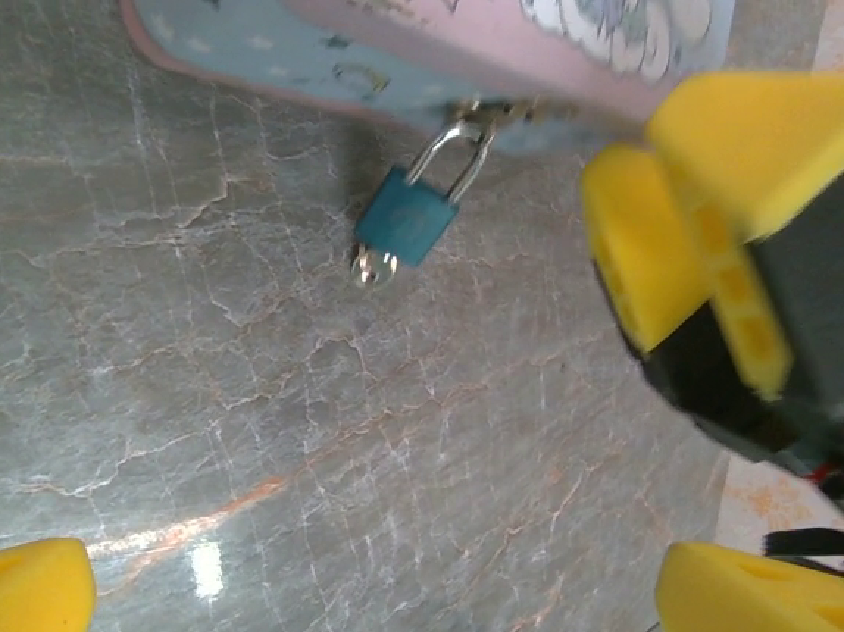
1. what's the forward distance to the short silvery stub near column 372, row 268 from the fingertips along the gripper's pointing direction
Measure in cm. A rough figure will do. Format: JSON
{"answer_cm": 12}
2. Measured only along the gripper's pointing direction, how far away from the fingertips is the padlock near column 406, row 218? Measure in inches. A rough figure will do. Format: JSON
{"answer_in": 4}
